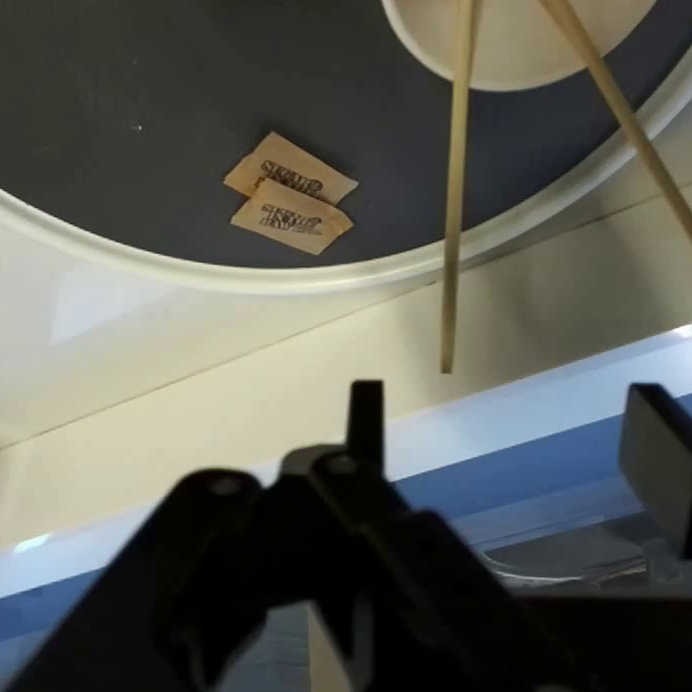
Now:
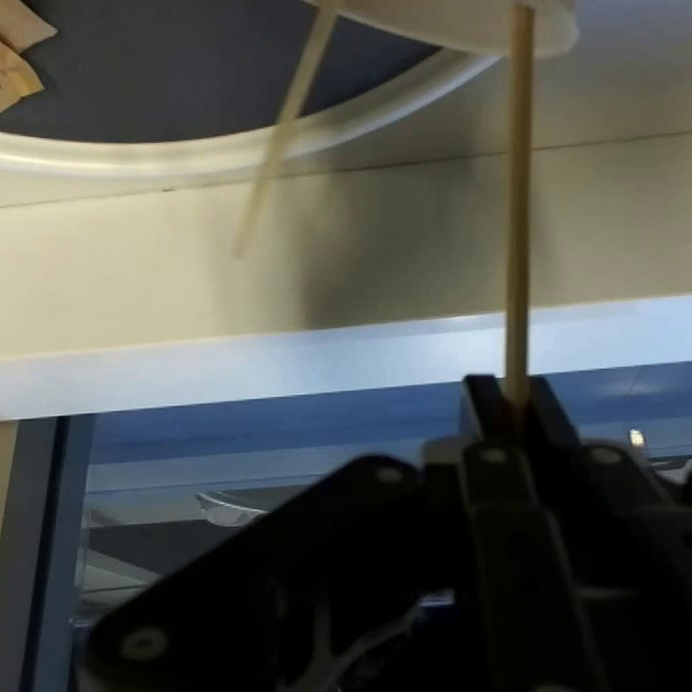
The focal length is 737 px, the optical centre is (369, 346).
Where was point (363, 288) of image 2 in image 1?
[613, 316]
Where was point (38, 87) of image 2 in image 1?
[349, 225]
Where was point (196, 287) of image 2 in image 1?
[474, 349]
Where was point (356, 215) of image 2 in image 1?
[591, 261]
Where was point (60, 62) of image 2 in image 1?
[358, 205]
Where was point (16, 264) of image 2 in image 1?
[333, 365]
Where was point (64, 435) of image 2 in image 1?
hidden
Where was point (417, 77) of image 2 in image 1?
[622, 137]
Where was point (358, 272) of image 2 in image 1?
[605, 305]
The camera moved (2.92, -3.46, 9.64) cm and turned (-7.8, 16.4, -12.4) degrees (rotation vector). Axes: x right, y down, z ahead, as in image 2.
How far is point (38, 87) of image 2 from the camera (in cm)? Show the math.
In image 1: (349, 225)
Lens distortion: small
With the camera's turn undone = (349, 225) rotated by (7.8, -16.4, 12.4) degrees = (168, 85)
Shift in x = 168 − 38 = 130 px
Pixels from centre = 168 − 369 = -201 px
Depth = (focal length × move right − pixels from centre × move ahead) / shift = (737 × 2.92 − (-201) × 9.64) / 130 = (2152.04 − (-1937.64)) / 130 = 4089.68 / 130 = 31.5 cm
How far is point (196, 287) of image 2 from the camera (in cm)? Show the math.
In image 1: (474, 349)
Lens distortion: small
With the camera's turn undone = (474, 349) rotated by (7.8, -16.4, 12.4) degrees = (271, 248)
Shift in x = 271 − 196 = 75 px
Pixels from centre = 271 − 369 = -98 px
Depth = (focal length × move right − pixels from centre × move ahead) / shift = (737 × 2.92 − (-98) × 9.64) / 75 = (2152.04 − (-944.72)) / 75 = 3096.76 / 75 = 41.3 cm
